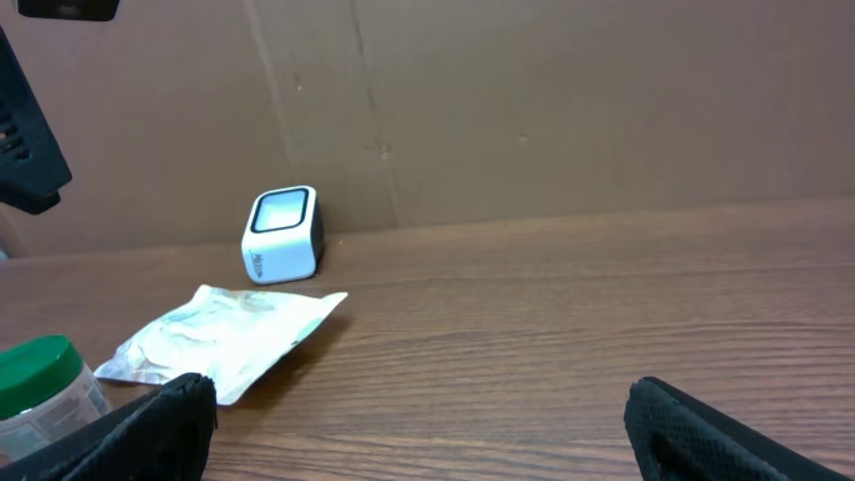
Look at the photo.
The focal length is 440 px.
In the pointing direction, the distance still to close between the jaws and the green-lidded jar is 166 mm.
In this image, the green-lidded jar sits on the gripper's left.
